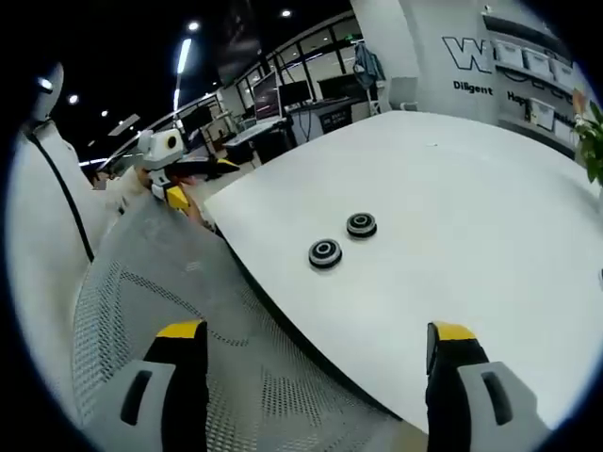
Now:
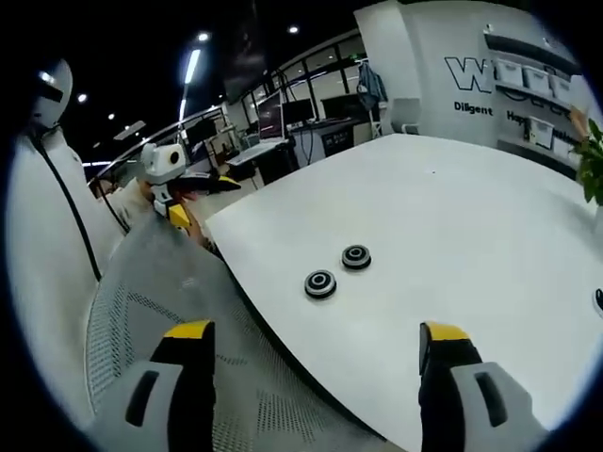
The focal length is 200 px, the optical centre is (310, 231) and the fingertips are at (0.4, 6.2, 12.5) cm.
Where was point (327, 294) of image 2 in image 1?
[332, 264]
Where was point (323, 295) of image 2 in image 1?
[328, 264]
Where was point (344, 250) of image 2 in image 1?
[348, 217]
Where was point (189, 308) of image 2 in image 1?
[187, 287]
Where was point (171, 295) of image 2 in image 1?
[169, 274]
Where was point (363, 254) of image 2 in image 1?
[368, 222]
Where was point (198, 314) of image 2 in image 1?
[196, 294]
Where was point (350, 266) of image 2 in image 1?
[356, 233]
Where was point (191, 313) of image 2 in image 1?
[191, 292]
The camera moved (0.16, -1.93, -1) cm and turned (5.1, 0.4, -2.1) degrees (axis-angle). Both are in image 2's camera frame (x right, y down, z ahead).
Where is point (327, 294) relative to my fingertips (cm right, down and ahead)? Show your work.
In image 1: (332, 264)
Lens distortion: too large to triangulate
Estimated depth ≈ 25.8 cm
Right of the camera ≈ 2.3 cm
Down from the camera ≈ 8.5 cm
Offset = (right, down, depth) - fingertips = (2.3, 8.5, 25.8) - (0.4, 6.2, 12.5) = (1.9, 2.3, 13.3) cm
If I closed now, would that point be between the fingertips? no
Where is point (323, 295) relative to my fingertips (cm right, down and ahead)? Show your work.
In image 1: (328, 264)
Lens distortion: too large to triangulate
Estimated depth ≈ 25.6 cm
Right of the camera ≈ 1.7 cm
Down from the camera ≈ 8.5 cm
Offset = (right, down, depth) - fingertips = (1.7, 8.5, 25.6) - (0.4, 6.2, 12.5) = (1.3, 2.3, 13.1) cm
If I closed now, would that point be between the fingertips? no
